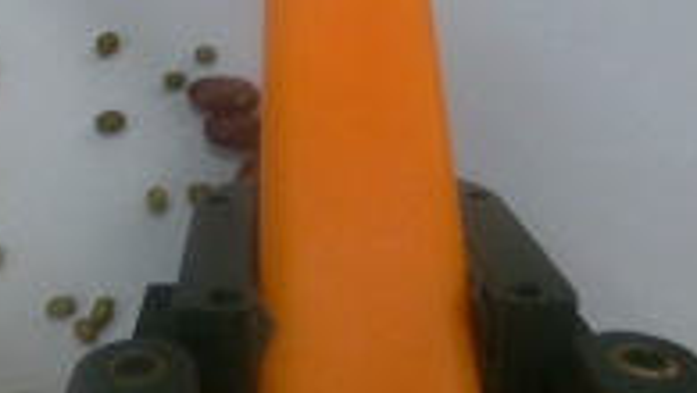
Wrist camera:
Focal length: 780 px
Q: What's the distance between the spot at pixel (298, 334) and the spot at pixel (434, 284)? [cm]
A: 1.5 centimetres
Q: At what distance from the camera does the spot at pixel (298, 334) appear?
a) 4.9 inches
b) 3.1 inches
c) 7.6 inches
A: b
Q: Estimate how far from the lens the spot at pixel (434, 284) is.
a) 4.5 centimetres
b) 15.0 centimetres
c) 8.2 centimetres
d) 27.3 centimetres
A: c
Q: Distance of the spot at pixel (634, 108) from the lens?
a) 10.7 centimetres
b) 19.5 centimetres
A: b
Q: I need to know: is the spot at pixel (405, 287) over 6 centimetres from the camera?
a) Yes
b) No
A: a
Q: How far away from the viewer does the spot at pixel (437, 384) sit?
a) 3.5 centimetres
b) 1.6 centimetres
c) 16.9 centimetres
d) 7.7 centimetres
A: d
